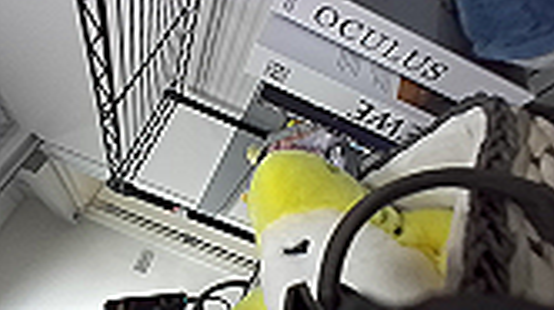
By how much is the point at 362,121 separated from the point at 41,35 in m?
1.05

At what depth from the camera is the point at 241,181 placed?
127.9 centimetres

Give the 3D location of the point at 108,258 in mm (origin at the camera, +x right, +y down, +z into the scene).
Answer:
(-1524, 937, 2579)

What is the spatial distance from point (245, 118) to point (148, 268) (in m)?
2.38

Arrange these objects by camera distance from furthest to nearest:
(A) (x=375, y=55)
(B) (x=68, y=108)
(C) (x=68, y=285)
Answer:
(C) (x=68, y=285)
(B) (x=68, y=108)
(A) (x=375, y=55)

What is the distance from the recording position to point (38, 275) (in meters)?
2.36

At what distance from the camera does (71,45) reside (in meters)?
0.88

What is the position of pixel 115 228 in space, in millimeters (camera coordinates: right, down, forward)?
(-1504, 683, 2655)

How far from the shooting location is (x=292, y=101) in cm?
33.0

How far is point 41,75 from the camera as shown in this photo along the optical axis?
1048 millimetres

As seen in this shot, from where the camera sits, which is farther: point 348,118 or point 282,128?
point 282,128

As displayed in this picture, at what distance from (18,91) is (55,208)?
1.37 metres

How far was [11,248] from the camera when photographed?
2380 mm

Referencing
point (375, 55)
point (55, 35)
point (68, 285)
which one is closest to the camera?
point (375, 55)

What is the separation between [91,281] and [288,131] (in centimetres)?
266.7

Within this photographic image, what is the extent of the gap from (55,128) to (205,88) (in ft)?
3.19

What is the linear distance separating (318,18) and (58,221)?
3138mm

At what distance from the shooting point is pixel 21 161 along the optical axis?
1.45m

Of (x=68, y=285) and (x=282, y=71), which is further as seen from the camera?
(x=68, y=285)

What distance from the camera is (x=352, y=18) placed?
0.28 meters

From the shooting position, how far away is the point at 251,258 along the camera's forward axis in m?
2.87

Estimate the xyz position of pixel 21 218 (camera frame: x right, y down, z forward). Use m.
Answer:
(-2.254, 0.560, 2.490)

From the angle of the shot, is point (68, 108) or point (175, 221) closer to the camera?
point (68, 108)
